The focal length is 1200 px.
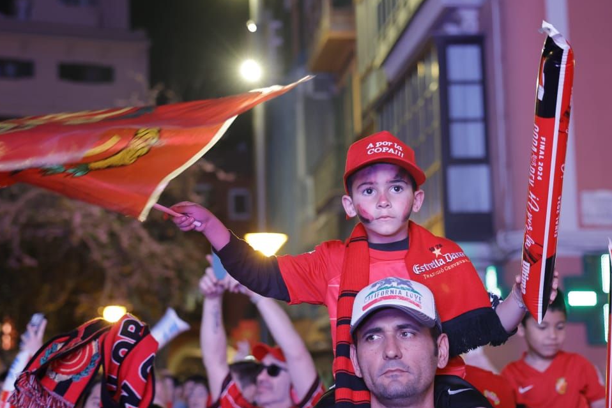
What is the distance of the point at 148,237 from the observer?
2971cm

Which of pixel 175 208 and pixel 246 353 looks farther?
pixel 246 353

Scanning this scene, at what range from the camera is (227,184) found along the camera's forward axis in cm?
5107

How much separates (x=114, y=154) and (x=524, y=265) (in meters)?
1.74

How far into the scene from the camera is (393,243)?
5.21 meters

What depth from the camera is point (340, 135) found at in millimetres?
28745

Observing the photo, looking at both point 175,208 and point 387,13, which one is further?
point 387,13

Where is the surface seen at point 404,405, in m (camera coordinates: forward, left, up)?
(4.29, -0.35, -0.72)

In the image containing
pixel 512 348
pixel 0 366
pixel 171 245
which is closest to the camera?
pixel 512 348

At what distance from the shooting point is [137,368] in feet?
20.5

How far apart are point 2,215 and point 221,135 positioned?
2599 cm

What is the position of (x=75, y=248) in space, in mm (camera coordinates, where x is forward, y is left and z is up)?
(30531, 5855, -1132)

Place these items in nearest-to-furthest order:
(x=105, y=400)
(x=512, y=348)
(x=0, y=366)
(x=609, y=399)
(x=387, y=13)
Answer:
(x=609, y=399)
(x=105, y=400)
(x=512, y=348)
(x=387, y=13)
(x=0, y=366)

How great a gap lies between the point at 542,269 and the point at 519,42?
45.6 ft

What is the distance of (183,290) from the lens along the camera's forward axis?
3098 centimetres

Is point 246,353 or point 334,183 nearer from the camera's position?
point 246,353

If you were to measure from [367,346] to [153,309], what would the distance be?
26107mm

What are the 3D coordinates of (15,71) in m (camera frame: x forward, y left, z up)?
(49.24, 11.91, 5.42)

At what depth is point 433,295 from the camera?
470 centimetres

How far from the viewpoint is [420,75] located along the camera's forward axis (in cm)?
2034

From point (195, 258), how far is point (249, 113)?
6387 mm

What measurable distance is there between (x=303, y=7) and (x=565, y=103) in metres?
27.7

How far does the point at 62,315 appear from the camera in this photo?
32.5m
